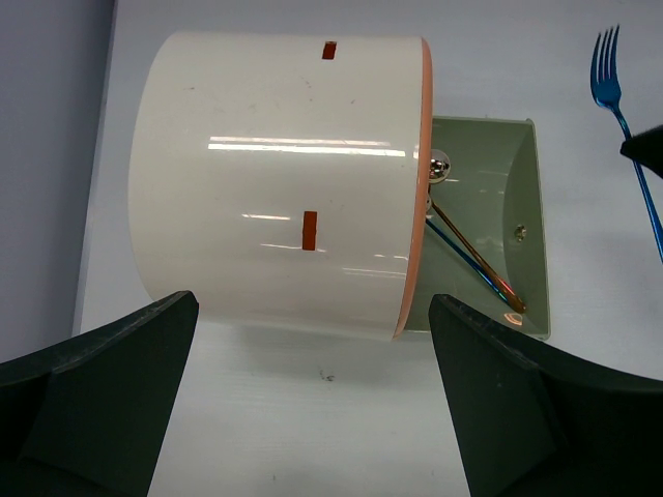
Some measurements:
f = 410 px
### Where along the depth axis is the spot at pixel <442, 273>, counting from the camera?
Its depth is about 44.8 cm.

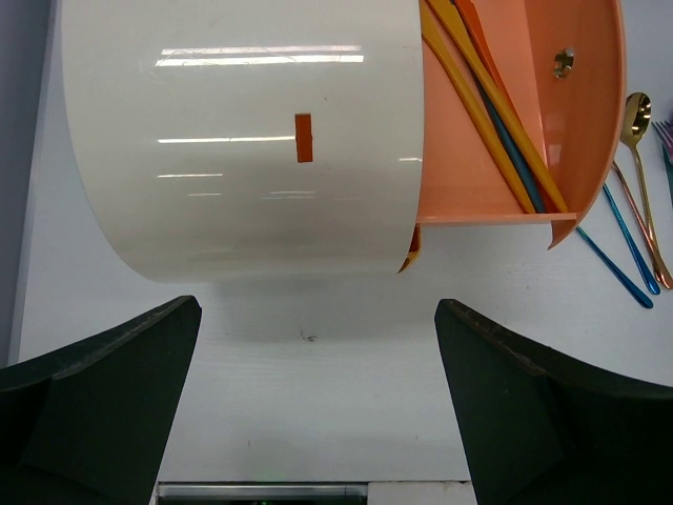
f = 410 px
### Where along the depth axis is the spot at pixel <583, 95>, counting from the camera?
Its depth is about 22.8 cm.

